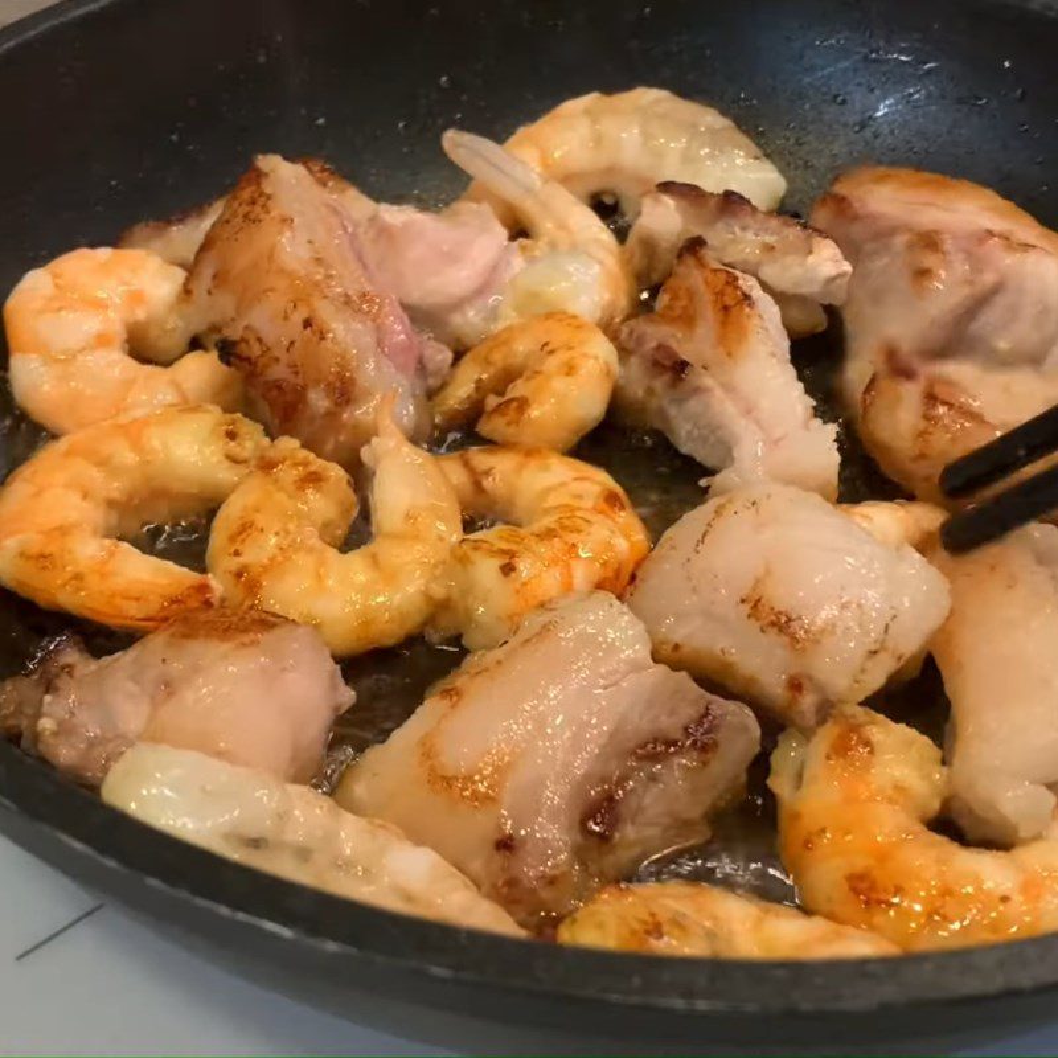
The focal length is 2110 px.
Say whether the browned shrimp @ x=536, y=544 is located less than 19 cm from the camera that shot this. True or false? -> False.
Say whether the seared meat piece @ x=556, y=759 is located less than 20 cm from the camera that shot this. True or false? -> False.
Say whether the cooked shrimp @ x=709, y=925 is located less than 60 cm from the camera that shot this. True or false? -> True.
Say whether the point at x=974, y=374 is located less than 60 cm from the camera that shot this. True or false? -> True.
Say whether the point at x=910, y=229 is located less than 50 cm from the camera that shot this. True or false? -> True.
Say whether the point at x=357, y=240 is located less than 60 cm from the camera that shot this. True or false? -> True.
